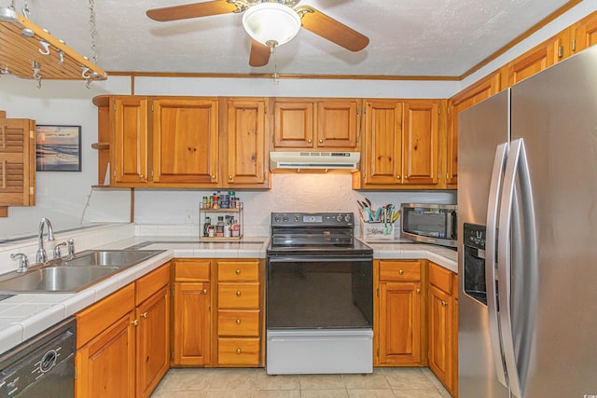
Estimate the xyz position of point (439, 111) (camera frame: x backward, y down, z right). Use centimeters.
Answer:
(-260, -73, 117)

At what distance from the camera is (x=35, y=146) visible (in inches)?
106

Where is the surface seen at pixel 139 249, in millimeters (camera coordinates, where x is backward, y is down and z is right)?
(-2289, 367, -1160)

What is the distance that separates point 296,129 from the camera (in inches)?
102

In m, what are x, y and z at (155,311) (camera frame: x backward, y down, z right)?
(-1.98, 0.71, -0.90)

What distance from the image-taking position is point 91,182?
2.81m

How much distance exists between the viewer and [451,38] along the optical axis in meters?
2.21

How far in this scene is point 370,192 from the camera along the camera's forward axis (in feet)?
9.66

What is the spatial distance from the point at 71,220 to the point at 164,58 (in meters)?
1.64

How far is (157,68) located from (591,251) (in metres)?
3.04

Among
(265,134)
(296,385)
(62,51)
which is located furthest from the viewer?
(265,134)

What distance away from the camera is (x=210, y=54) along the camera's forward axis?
2467 millimetres

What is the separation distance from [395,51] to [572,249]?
6.50ft

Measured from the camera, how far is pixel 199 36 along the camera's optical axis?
219 centimetres

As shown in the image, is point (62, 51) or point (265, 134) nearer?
point (62, 51)

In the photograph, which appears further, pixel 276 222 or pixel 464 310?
pixel 276 222

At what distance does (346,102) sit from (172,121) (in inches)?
56.4

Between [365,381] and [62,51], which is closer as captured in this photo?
[62,51]

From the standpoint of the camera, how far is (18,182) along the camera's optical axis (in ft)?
8.58

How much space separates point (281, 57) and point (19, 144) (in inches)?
90.2

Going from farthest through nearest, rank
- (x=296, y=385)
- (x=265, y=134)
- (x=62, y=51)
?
(x=265, y=134) > (x=296, y=385) > (x=62, y=51)

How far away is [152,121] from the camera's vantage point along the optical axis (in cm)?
254

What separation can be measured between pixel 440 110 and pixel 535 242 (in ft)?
6.09
